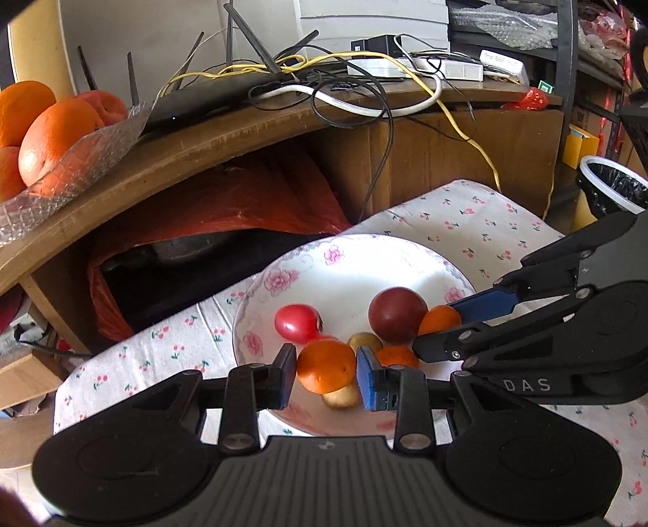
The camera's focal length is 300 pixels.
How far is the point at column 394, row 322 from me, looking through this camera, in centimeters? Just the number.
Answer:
19.0
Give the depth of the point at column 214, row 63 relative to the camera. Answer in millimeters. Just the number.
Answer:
419
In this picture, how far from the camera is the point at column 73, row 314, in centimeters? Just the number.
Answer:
24.2
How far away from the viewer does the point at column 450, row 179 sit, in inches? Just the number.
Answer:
14.4
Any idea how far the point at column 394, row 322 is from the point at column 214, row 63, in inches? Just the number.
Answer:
21.4
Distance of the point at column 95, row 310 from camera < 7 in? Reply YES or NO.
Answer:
NO
